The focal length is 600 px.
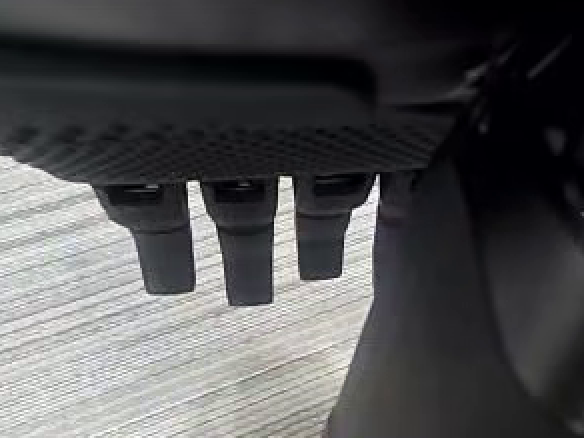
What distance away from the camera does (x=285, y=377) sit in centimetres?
57.5

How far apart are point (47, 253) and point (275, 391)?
0.26 metres

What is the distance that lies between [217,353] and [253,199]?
471 millimetres

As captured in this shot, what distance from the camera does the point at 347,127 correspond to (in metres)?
0.08

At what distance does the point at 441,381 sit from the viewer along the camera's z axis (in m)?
0.06

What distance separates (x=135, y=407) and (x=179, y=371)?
0.165ft

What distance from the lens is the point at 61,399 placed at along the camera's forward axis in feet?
1.83

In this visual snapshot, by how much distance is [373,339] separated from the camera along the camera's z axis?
0.08 meters

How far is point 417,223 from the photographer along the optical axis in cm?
6.9

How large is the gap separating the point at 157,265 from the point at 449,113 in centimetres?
10.8

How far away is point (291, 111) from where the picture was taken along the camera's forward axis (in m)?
0.07

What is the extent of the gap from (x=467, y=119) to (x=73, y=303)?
570mm

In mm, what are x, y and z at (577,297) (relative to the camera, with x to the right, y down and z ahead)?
(25, 7, 52)

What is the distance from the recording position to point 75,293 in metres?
0.58

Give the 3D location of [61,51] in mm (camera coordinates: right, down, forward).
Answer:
(-23, -16, 60)

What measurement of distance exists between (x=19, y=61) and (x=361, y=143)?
4.2 centimetres

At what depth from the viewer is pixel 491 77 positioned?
0.212 feet

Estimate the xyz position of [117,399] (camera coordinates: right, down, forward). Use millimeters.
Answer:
(-162, 167, 560)
